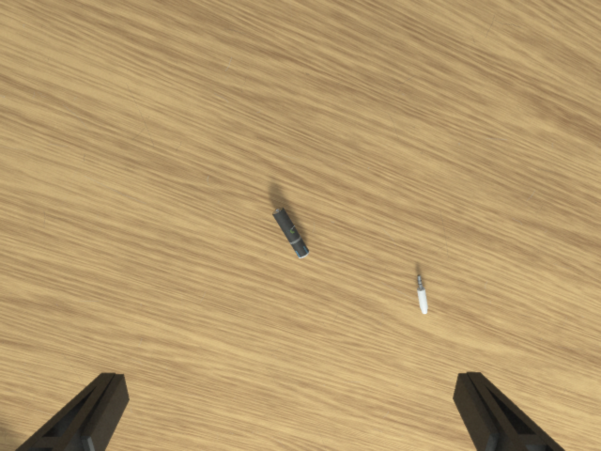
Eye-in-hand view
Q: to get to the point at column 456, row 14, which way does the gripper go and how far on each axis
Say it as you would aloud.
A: right by one hundred ten millimetres / up by one hundred seven millimetres / forward by two hundred fifteen millimetres
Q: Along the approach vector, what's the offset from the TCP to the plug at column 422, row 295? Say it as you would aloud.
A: two hundred five millimetres
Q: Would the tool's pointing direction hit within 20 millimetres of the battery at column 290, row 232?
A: no
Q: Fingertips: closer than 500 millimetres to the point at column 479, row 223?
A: yes
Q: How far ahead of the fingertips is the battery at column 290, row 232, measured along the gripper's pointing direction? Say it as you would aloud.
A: two hundred one millimetres
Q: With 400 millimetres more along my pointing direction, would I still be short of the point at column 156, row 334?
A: no
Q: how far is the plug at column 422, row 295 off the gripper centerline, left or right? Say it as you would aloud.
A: right by one hundred eleven millimetres
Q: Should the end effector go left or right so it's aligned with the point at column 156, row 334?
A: left
